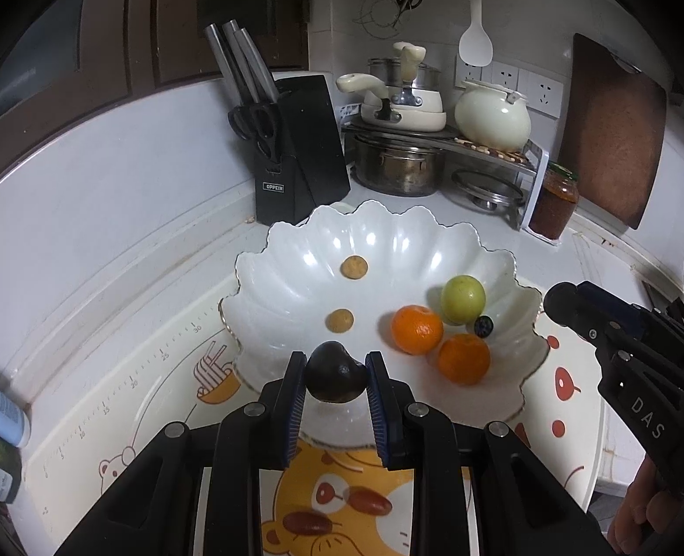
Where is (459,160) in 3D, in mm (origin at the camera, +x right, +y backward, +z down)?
(280, -556, -281)

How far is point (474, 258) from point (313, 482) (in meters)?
0.276

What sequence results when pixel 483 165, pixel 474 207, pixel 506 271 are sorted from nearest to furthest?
1. pixel 506 271
2. pixel 474 207
3. pixel 483 165

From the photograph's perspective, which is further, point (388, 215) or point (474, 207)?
point (474, 207)

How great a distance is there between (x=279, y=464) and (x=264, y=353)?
14.8 centimetres

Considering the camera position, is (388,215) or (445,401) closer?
(445,401)

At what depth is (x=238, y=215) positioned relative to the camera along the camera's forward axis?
0.418 meters

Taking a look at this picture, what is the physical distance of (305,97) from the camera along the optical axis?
11.70 inches

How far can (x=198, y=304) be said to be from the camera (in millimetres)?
289

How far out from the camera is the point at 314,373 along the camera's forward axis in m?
0.104

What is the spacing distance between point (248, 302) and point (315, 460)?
0.470ft

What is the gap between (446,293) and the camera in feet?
0.816

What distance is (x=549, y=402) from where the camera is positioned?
19.0 centimetres

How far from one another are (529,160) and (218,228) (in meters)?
0.580

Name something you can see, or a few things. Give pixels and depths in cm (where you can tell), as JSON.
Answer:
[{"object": "brown cutting board", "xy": [610, 129]}, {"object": "black knife block", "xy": [302, 147], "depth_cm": 33.4}, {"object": "green fruit", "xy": [462, 299], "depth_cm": 23.6}, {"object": "cream pot", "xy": [492, 116], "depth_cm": 36.1}, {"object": "cartoon mat", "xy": [142, 388], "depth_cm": 20.0}, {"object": "white scalloped bowl", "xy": [383, 232], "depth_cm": 32.3}]

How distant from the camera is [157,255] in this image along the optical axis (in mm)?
312

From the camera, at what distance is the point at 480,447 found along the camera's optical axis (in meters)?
0.060

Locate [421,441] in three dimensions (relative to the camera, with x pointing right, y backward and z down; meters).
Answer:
(0.023, -0.062, 0.045)
